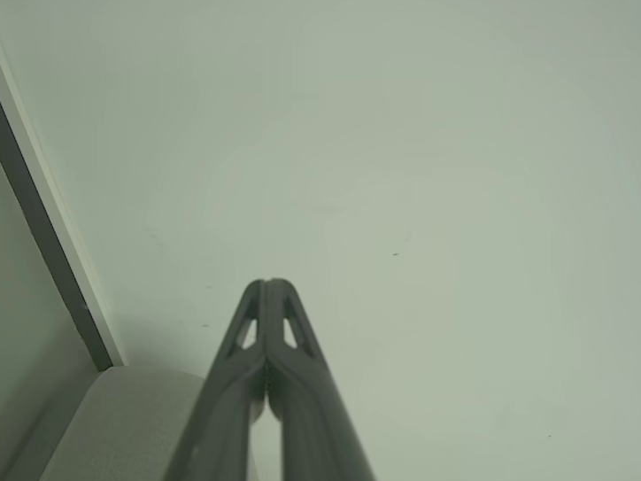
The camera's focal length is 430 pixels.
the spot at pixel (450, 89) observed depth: 587 millimetres
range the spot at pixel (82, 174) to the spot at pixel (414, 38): 509 millimetres
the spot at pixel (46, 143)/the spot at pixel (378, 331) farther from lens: The spot at pixel (378, 331)
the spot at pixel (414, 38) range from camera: 559 millimetres
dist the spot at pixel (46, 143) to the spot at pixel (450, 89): 583 millimetres
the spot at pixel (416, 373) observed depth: 812 millimetres
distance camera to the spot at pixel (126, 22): 536 millimetres
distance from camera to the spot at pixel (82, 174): 622 millimetres
